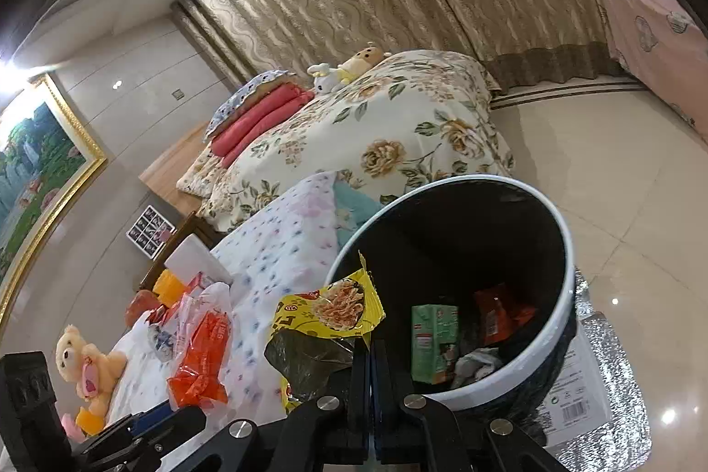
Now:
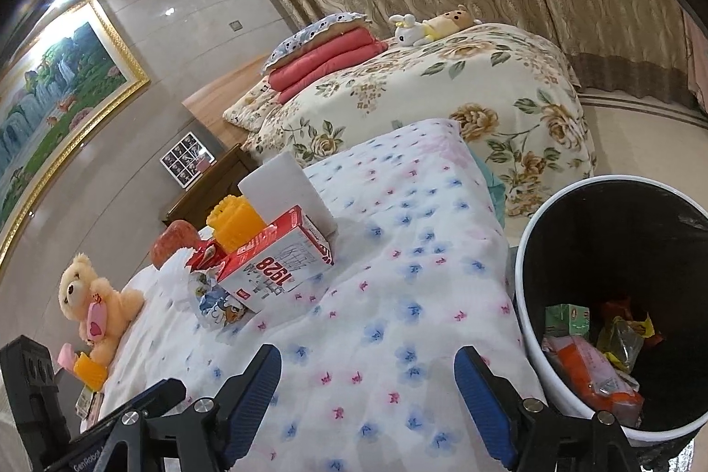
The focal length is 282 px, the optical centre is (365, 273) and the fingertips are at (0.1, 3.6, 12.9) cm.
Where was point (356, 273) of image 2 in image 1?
[235, 309]
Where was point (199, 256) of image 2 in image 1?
[154, 314]
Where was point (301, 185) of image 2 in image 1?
[202, 257]
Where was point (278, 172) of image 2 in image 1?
[186, 251]
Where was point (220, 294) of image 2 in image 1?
[166, 336]
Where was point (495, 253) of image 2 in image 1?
[307, 280]
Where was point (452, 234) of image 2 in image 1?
[283, 272]
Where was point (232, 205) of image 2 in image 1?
[166, 276]
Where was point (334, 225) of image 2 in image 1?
[230, 279]
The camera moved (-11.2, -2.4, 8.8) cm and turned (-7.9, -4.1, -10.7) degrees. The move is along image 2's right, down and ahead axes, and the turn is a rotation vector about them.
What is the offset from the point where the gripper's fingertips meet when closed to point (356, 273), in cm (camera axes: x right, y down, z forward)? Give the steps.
Match in image 1: (235, 309)
Lens distortion: too large to triangulate
Estimated depth ≈ 19.5 cm
Right of the camera = (x - centre x) · depth / focal length = (356 - 365) · 19.5 / 282 = -0.6 cm
Down from the camera = (y - centre y) · depth / focal length = (273 - 273) · 19.5 / 282 = 0.0 cm
From the fingertips = (right, down, depth) - fingertips = (-0.6, 0.0, 19.5) - (0.1, 3.6, 12.9) = (-0.7, -3.6, 6.6) cm
Between the fingers? no
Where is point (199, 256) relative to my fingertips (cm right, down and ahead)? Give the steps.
Match in image 1: (154, 314)
Lens distortion: too large to triangulate
Estimated depth ≈ 24.7 cm
Right of the camera ≈ -16.6 cm
Down from the camera ≈ -1.7 cm
From the fingertips = (right, down, depth) - fingertips = (-16.6, -1.7, 24.7) - (0.1, 3.6, 12.9) = (-16.7, -5.3, 11.8) cm
Between the fingers? no
